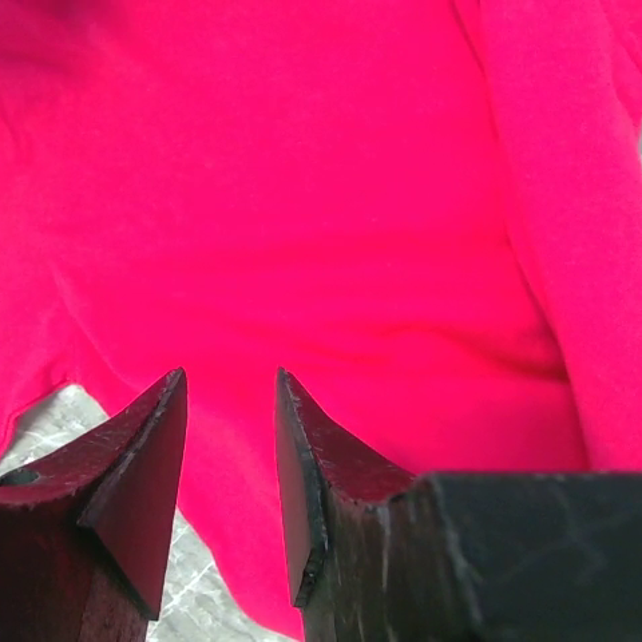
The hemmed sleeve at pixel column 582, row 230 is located 165mm from the end effector's fingertips.
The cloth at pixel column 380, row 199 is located 135mm from the end effector's fingertips.
